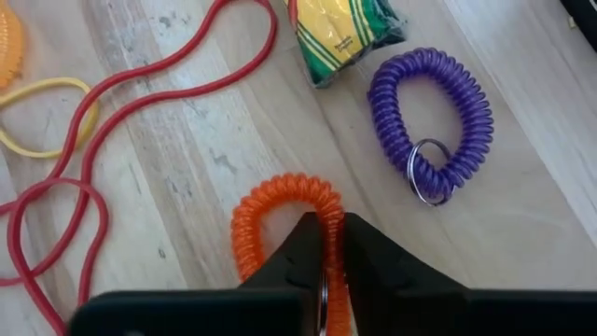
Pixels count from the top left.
The point at 37,44 is at a depth of 10.5 cm.
The range from the camera to the point at 410,129 is 10.0 cm.
In camera coordinates, the point at 220,40 has a depth of 10.4 cm.
The point at 119,154 sits 10.0 cm from the camera.
The camera is separated from the point at 579,44 by 10.1 cm.
The distance between the lens and the point at 59,232 is 9.8 cm.
